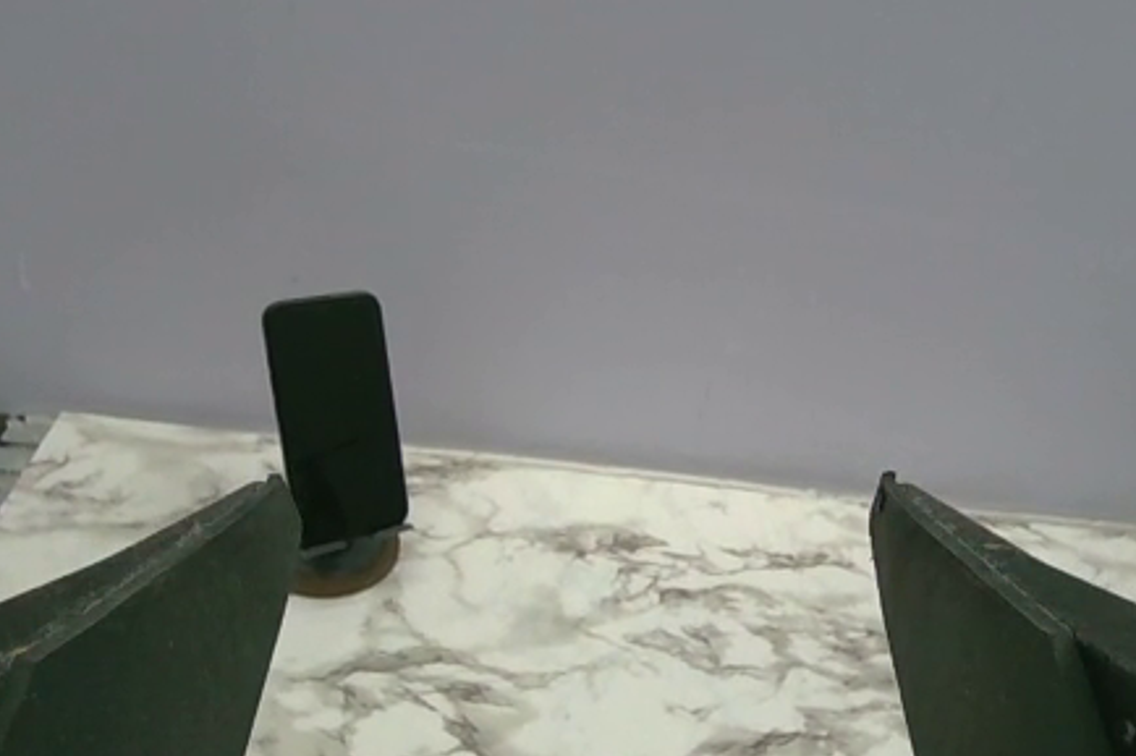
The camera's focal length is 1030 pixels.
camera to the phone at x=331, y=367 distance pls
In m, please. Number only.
0.60
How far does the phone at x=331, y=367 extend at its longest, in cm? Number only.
15
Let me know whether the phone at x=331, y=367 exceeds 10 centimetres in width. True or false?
false
